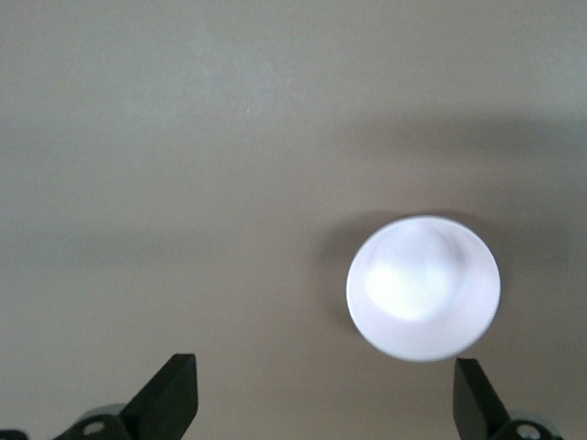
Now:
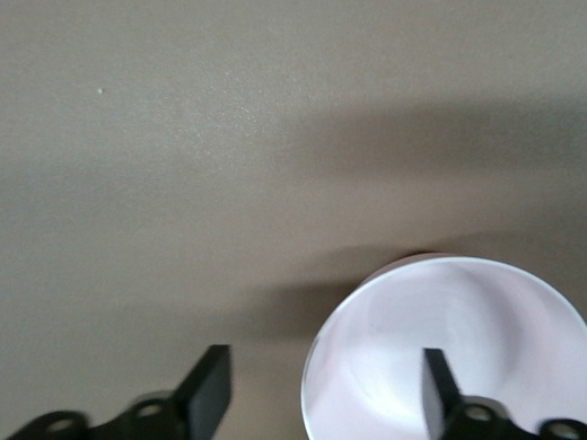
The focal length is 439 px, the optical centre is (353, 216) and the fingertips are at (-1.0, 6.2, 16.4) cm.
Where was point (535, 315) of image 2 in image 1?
[472, 260]
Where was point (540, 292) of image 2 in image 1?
[476, 246]
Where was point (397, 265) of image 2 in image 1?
[398, 222]
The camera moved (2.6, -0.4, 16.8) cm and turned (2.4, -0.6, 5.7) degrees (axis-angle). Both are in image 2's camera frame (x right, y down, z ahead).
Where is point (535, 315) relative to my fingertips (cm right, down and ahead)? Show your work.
Match in image 1: (472, 260)
Lens distortion: small
Without the rotation = (472, 260) rotated by (-2.4, 0.6, -5.7) degrees = (482, 266)
Disparity in x = 482 - 535 = -53 px
Pixels from centre = 482 - 353 = 129 px
Depth = (focal length · move right - pixels from centre · move ahead) / disparity = (439 · 2.6 - 129 · 16.8) / (-53) = (1141.4 - 2167.2) / (-53) = -1025.8 / (-53) = 19.4 cm
Right of the camera = (x - centre x) · depth / focal length = (535 - 353) · 19.4 / 439 = 8.0 cm
Down from the camera = (y - centre y) · depth / focal length = (315 - 216) · 19.4 / 439 = 4.4 cm
Offset = (right, down, depth) - fingertips = (8.0, 4.4, 19.4) - (-1.0, 6.2, 16.4) = (9.0, -1.8, 3.0) cm
If I closed now, would that point be between the fingertips? no
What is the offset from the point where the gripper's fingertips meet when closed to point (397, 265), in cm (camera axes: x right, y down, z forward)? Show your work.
Match in image 1: (398, 222)
Lens distortion: small
Without the rotation = (398, 222) rotated by (-2.4, 0.6, -5.7) degrees = (404, 236)
Disparity in y = 236 - 265 = -29 px
Pixels from centre = 236 - 216 = 20 px
Depth = (focal length · move down - pixels from centre · move ahead) / disparity = (439 · (-0.4) - 20 · 16.8) / (-29) = (-175.6 - 336) / (-29) = -511.6 / (-29) = 17.6 cm
Right of the camera = (x - centre x) · depth / focal length = (397 - 353) · 17.6 / 439 = 1.8 cm
Down from the camera = (y - centre y) · depth / focal length = (265 - 216) · 17.6 / 439 = 2.0 cm
Offset = (right, down, depth) - fingertips = (1.8, 2.0, 17.6) - (-1.0, 6.2, 16.4) = (2.8, -4.2, 1.2) cm
If I closed now, would that point be between the fingertips? no
